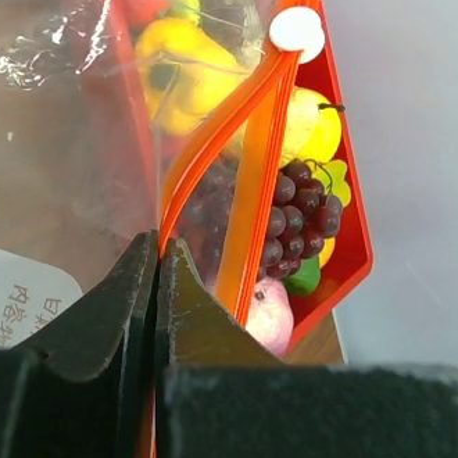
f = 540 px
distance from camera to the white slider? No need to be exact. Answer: approximately 0.16 metres
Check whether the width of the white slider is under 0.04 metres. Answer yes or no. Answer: yes
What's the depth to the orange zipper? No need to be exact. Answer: approximately 0.16 metres
